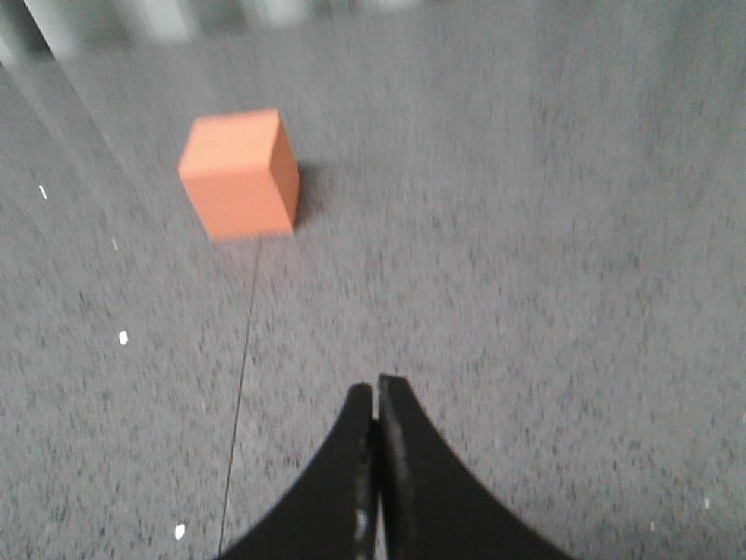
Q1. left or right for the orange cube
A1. left

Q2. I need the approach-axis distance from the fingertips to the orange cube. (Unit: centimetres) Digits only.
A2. 26.3

